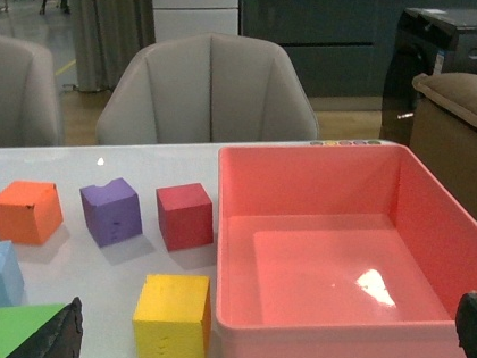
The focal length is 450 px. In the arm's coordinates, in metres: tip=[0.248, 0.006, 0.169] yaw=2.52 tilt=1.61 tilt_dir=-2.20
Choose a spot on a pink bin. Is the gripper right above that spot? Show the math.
Pink bin: pixel (350, 355)
Going straight down, the gripper lands: below the picture
Gap right in the picture ≈ 0.087 m
Gap up in the picture ≈ 0.169 m
Picture right, in the arm's axes = (cos(yaw), sin(yaw)) = (cos(2.52), sin(2.52)) = (-0.813, 0.582)
Picture up, in the arm's axes = (-sin(yaw), cos(yaw)) = (-0.582, -0.813)
Move = gap right × picture right + gap up × picture up = 0.087 × (-0.813, 0.582) + 0.169 × (-0.582, -0.813) = (-0.169, -0.087) m
Goal = tip + move = (0.248, 0.006) + (-0.169, -0.087) = (0.079, -0.081) m
Distance to move = √((-0.169)² + (-0.087)²) = 0.190 m
Lined up (within 0.02 m)? 0.190 ≥ 0.02, so no
